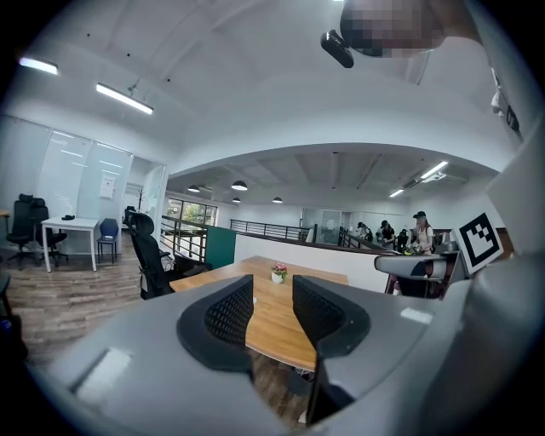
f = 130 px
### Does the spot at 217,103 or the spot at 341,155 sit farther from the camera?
spot at 341,155

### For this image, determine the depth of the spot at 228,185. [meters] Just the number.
6.36

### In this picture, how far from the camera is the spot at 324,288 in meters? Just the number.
0.07

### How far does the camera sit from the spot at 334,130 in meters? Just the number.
1.27

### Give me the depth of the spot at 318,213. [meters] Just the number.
6.39

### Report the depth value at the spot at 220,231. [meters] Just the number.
1.78

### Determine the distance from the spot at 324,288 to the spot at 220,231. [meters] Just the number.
1.90

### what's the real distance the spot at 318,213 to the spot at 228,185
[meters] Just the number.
4.88

